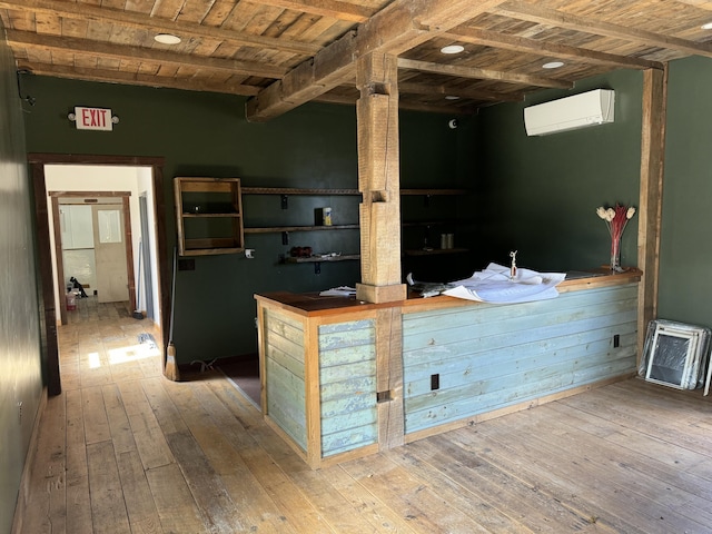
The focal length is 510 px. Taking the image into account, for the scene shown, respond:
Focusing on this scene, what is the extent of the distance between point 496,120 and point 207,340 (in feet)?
12.6

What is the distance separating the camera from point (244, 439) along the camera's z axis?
3361 millimetres

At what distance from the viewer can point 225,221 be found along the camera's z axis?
4930 mm

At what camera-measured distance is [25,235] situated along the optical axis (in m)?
3.63

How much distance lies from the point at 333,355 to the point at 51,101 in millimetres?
3253

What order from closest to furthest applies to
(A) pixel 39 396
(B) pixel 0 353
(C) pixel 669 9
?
1. (B) pixel 0 353
2. (C) pixel 669 9
3. (A) pixel 39 396

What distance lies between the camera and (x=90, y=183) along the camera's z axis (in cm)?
754

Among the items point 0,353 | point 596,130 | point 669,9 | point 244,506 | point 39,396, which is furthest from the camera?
point 596,130

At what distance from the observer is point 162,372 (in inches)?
188

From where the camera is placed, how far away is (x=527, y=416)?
11.9 ft

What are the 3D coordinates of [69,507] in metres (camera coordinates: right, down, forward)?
(-1.46, 1.22, 2.61)

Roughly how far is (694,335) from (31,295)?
203 inches

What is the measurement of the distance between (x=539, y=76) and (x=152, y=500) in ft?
14.4

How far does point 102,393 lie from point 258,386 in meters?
1.30

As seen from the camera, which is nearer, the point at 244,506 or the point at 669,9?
the point at 244,506

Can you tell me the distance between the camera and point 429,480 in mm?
2809

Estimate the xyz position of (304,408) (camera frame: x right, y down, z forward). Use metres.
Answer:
(-0.31, 0.84, 3.03)

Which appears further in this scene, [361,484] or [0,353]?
[361,484]

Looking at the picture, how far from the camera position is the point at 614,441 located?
10.5ft

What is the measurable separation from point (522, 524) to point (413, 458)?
2.65ft

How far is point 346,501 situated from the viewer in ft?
8.59

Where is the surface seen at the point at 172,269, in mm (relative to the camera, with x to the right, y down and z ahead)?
(-1682, 26, 4715)

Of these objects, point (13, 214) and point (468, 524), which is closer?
point (468, 524)
